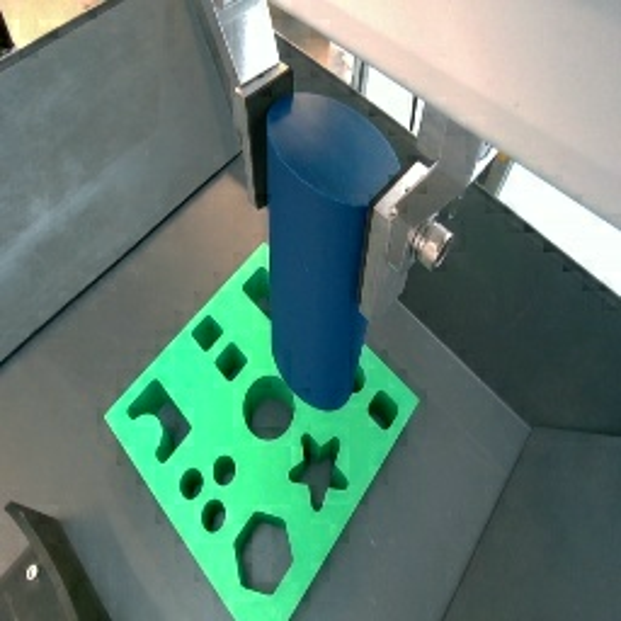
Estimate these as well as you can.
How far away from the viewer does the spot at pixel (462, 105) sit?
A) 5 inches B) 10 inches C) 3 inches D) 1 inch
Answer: C
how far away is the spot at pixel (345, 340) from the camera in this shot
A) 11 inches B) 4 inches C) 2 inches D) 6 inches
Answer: D
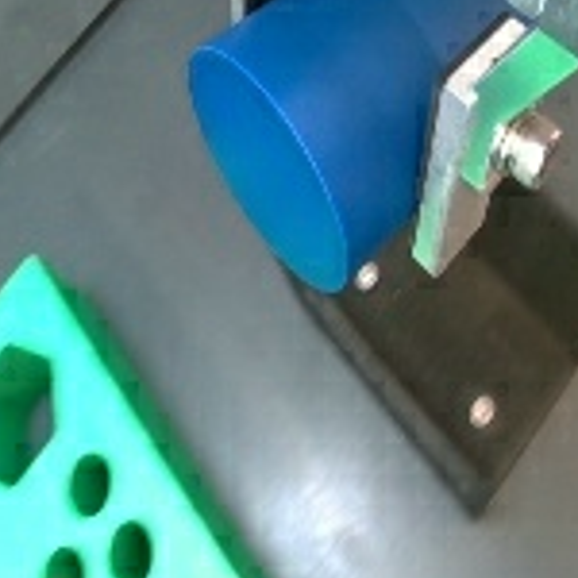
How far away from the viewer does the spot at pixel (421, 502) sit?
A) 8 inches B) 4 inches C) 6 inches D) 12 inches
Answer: D
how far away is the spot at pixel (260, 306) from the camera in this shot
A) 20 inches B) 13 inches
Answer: B
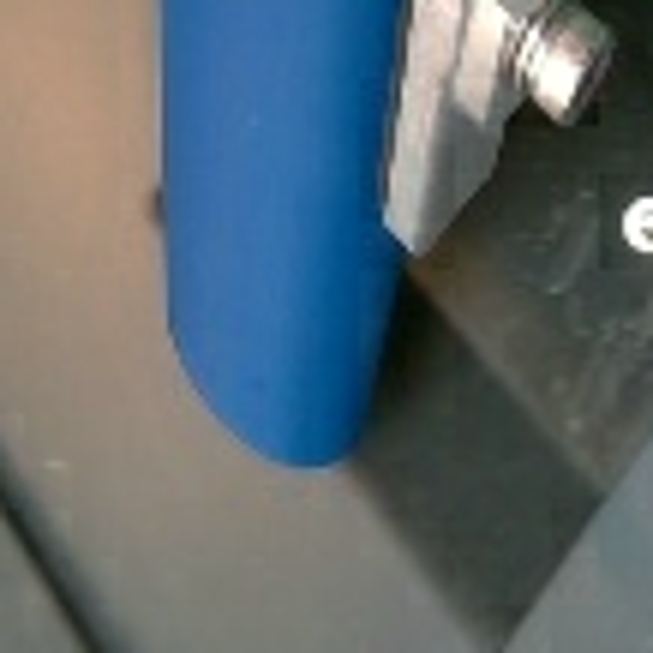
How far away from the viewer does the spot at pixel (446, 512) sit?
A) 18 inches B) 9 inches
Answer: B
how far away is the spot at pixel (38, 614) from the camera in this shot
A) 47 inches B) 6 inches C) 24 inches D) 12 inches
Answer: D
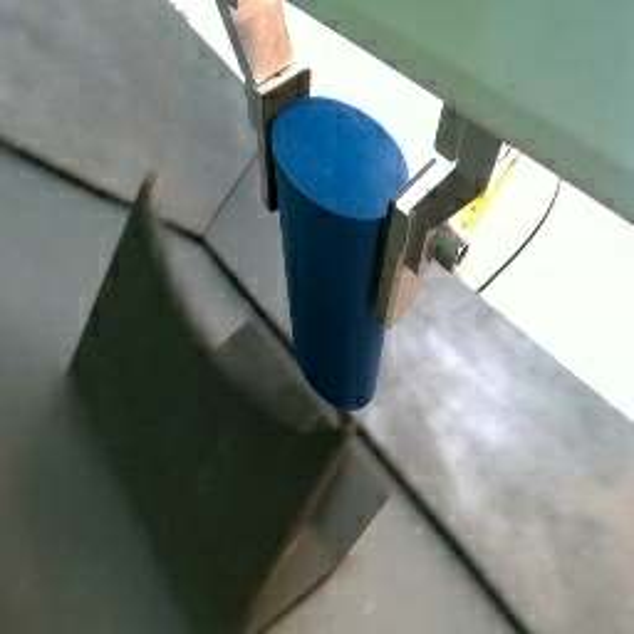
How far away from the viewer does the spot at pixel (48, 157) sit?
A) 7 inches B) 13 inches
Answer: B
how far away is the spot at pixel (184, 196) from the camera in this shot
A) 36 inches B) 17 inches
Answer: B
